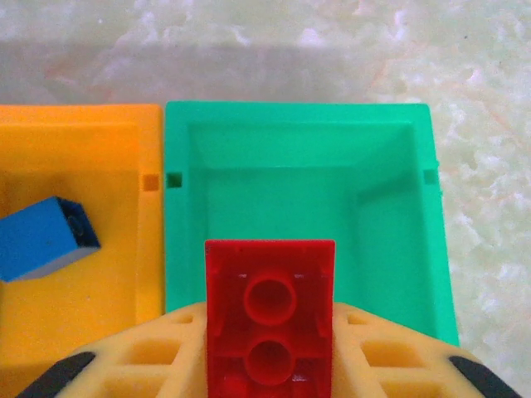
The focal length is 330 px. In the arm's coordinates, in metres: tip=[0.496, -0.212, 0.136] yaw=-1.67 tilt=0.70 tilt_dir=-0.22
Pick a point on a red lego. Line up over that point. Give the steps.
Red lego: pixel (270, 311)
Going straight down, the gripper lands at: (269, 300)
Gap right in the picture ≈ -0.001 m
Gap up in the picture ≈ -0.001 m
Picture right, in the arm's axes = (cos(yaw), sin(yaw)) = (cos(-1.67), sin(-1.67)) = (-0.099, -0.995)
Picture up, in the arm's axes = (-sin(yaw), cos(yaw)) = (0.995, -0.099)
Move = gap right × picture right + gap up × picture up = -0.001 × (-0.099, -0.995) + (-0.001) × (0.995, -0.099) = (-0.001, 0.001) m
Target = tip + move = (0.496, -0.212) + (-0.001, 0.001) = (0.495, -0.211) m
Distance to move = √((-0.001)² + 0.001²) = 0.001 m
Lined up before the move (within 0.02 m)? 0.001 < 0.02, so yes
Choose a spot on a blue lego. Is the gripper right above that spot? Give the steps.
Blue lego: pixel (41, 239)
Going straight down, the gripper lands at: (269, 300)
Gap right in the picture ≈ -0.111 m
Gap up in the picture ≈ 0.020 m
Picture right, in the arm's axes = (cos(yaw), sin(yaw)) = (cos(-1.67), sin(-1.67)) = (-0.099, -0.995)
Picture up, in the arm's axes = (-sin(yaw), cos(yaw)) = (0.995, -0.099)
Move = gap right × picture right + gap up × picture up = -0.111 × (-0.099, -0.995) + 0.020 × (0.995, -0.099) = (0.031, 0.108) m
Target = tip + move = (0.496, -0.212) + (0.031, 0.108) = (0.527, -0.104) m
Distance to move = √(0.031² + 0.108²) = 0.112 m
Lined up (within 0.02 m)? 0.112 ≥ 0.02, so no
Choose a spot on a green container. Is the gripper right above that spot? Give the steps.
Green container: pixel (274, 116)
Going straight down, the gripper lands at: (269, 300)
Gap right in the picture ≈ 0.005 m
Gap up in the picture ≈ 0.074 m
Picture right, in the arm's axes = (cos(yaw), sin(yaw)) = (cos(-1.67), sin(-1.67)) = (-0.099, -0.995)
Picture up, in the arm's axes = (-sin(yaw), cos(yaw)) = (0.995, -0.099)
Move = gap right × picture right + gap up × picture up = 0.005 × (-0.099, -0.995) + 0.074 × (0.995, -0.099) = (0.073, -0.012) m
Target = tip + move = (0.496, -0.212) + (0.073, -0.012) = (0.569, -0.224) m
Distance to move = √(0.073² + (-0.012)²) = 0.074 m
Lined up (within 0.02 m)? 0.074 ≥ 0.02, so no
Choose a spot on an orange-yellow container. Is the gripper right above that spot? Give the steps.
Orange-yellow container: pixel (75, 124)
Going straight down, the gripper lands at: (269, 300)
Gap right in the picture ≈ -0.078 m
Gap up in the picture ≈ 0.066 m
Picture right, in the arm's axes = (cos(yaw), sin(yaw)) = (cos(-1.67), sin(-1.67)) = (-0.099, -0.995)
Picture up, in the arm's axes = (-sin(yaw), cos(yaw)) = (0.995, -0.099)
Move = gap right × picture right + gap up × picture up = -0.078 × (-0.099, -0.995) + 0.066 × (0.995, -0.099) = (0.073, 0.071) m
Target = tip + move = (0.496, -0.212) + (0.073, 0.071) = (0.569, -0.141) m
Distance to move = √(0.073² + 0.071²) = 0.102 m
Lined up (within 0.02 m)? 0.102 ≥ 0.02, so no
